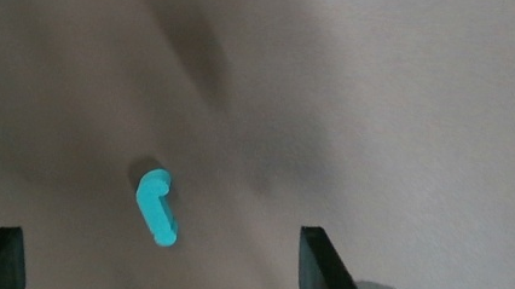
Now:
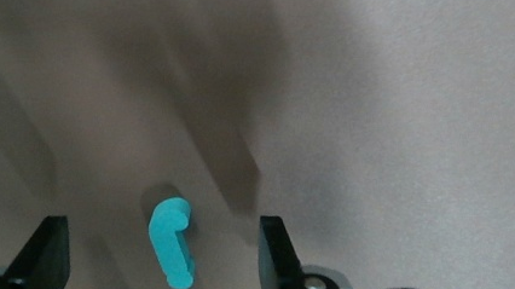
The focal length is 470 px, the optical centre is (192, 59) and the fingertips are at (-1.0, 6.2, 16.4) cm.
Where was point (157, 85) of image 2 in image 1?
[136, 73]
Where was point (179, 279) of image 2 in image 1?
[164, 238]
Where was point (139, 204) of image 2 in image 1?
[125, 174]
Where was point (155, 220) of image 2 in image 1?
[141, 188]
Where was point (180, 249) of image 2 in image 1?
[164, 212]
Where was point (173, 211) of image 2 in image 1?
[156, 180]
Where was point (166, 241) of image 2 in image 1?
[151, 205]
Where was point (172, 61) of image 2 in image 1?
[147, 52]
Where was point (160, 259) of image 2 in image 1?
[147, 220]
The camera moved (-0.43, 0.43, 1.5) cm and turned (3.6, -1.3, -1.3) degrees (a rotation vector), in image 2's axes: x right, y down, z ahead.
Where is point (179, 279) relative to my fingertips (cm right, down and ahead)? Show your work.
Same point in image 1: (164, 238)
Lens distortion: small
Without the rotation = (164, 238) rotated by (-3.6, 1.3, 1.3) degrees = (170, 272)
Shift in x = 170 - 179 = -9 px, too small to triangulate
Depth by eye ≈ 16.4 cm
Right of the camera = (x - centre x) × depth / focal length = (179 - 192) × 16.4 / 470 = -0.5 cm
Down from the camera = (y - centre y) × depth / focal length = (279 - 59) × 16.4 / 470 = 7.7 cm
From the fingertips = (right, down, depth) - fingertips = (-0.5, 7.7, 16.4) - (-1.0, 6.2, 16.4) = (0.5, 1.5, 0.0) cm
Between the fingers? maybe
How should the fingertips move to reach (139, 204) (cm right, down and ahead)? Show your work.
Same point in image 1: (125, 174)
Lens distortion: small
Without the rotation = (125, 174) rotated by (-3.6, 1.3, 1.3) degrees = (132, 204)
Shift in x = 132 - 139 = -7 px, too small to triangulate
Depth by eye ≈ 16.6 cm
Right of the camera = (x - centre x) × depth / focal length = (139 - 192) × 16.6 / 470 = -1.9 cm
Down from the camera = (y - centre y) × depth / focal length = (204 - 59) × 16.6 / 470 = 5.1 cm
From the fingertips = (right, down, depth) - fingertips = (-1.9, 5.1, 16.6) - (-1.0, 6.2, 16.4) = (-0.9, -1.1, 0.2) cm
Between the fingers? maybe
